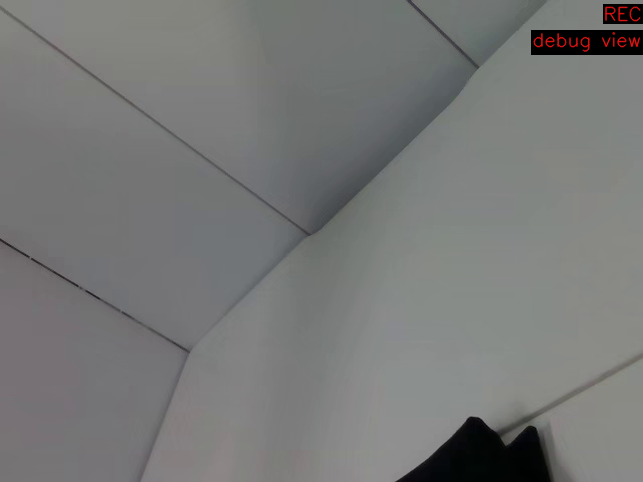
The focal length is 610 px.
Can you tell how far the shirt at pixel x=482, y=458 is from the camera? Roughly 40.1 cm from the viewpoint.
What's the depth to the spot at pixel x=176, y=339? I'd say 119.1 cm.
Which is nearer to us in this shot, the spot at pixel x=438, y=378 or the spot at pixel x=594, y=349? Should be the spot at pixel x=594, y=349.
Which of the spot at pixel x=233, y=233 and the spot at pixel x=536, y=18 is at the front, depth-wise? The closer one is the spot at pixel x=536, y=18.
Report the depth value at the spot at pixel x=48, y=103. 89.0 cm from the camera.
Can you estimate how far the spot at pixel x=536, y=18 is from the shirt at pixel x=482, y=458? That's roughly 62.1 cm.
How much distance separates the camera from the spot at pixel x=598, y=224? It's about 46.9 cm away.
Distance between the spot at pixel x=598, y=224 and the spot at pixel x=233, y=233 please It's about 66.9 cm.
